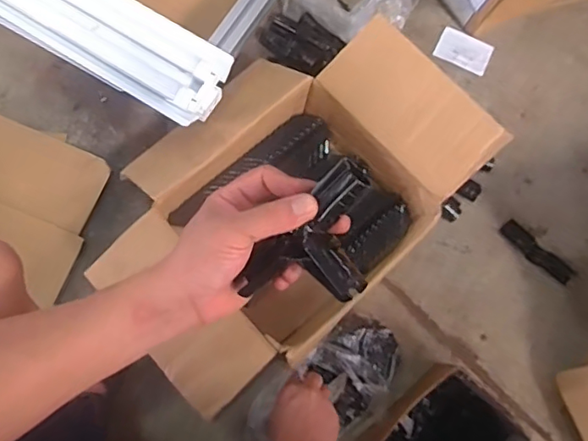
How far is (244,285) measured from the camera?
1.401ft

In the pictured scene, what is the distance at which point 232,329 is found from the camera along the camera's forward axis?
0.741 metres

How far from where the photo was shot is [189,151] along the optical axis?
80.8 centimetres

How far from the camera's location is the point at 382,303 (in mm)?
892

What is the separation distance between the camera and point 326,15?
93.4cm

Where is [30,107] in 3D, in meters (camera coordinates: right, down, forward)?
(-0.463, -0.197, 0.910)

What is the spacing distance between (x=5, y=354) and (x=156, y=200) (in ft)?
1.340

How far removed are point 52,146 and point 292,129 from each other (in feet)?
1.344

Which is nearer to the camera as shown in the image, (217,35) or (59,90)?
(217,35)

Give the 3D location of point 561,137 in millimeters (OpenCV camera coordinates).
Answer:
(447, -143, 963)

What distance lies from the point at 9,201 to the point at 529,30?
3.202ft

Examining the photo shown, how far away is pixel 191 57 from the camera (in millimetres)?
735

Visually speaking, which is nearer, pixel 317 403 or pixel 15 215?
pixel 317 403

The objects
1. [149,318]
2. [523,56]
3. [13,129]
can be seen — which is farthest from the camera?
[523,56]

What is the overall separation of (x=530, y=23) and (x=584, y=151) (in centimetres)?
26.5

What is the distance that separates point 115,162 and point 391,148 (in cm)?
45.6

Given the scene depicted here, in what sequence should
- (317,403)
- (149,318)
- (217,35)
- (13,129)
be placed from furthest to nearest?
(13,129)
(217,35)
(317,403)
(149,318)

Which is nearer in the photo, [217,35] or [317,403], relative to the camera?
[317,403]

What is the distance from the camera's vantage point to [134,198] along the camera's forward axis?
2.889ft

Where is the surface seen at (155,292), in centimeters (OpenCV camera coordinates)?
(-10.5, 5.4, 40.9)

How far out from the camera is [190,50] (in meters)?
0.735

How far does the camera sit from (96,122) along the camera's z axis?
91.8 centimetres

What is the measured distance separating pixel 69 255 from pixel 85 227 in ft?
0.166
